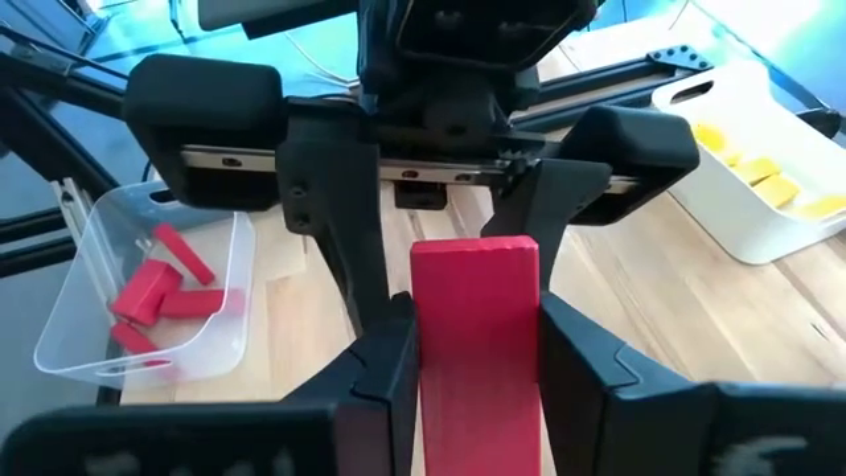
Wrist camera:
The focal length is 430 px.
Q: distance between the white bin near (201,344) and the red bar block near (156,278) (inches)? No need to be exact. 5
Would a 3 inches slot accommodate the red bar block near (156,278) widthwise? Yes.
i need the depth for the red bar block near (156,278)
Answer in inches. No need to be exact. 17
